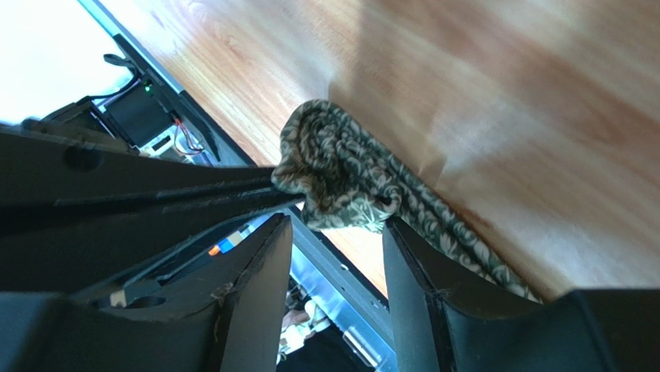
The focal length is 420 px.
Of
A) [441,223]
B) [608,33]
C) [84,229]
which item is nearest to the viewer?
[608,33]

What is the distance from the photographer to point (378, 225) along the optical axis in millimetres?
147

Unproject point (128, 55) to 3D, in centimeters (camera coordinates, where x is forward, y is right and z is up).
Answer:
(51.5, -25.2, 16.3)

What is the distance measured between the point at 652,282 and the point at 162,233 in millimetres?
122

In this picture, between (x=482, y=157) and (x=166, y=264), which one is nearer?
(x=482, y=157)

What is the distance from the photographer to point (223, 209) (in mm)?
135

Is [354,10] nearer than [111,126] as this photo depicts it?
Yes

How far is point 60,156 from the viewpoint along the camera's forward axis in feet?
0.359

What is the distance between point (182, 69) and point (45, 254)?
275 mm

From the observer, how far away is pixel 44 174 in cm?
10.5

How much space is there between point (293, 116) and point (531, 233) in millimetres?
86

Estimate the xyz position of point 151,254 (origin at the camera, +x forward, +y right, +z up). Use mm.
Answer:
(120, -51, -19)

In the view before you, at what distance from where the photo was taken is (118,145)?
0.169 meters

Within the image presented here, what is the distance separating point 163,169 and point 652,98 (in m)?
0.119

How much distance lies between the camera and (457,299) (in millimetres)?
69

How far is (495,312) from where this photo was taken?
4.2cm

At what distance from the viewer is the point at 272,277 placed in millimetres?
108

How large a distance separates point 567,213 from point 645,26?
4.8 cm

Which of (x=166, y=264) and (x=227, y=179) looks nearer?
(x=227, y=179)

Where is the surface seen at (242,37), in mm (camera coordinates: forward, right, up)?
(181, -38, 65)

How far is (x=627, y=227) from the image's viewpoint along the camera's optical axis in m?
0.081

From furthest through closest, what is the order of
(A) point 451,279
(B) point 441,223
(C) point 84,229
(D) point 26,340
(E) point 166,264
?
(E) point 166,264 → (B) point 441,223 → (C) point 84,229 → (A) point 451,279 → (D) point 26,340

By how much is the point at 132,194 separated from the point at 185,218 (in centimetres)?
1.7
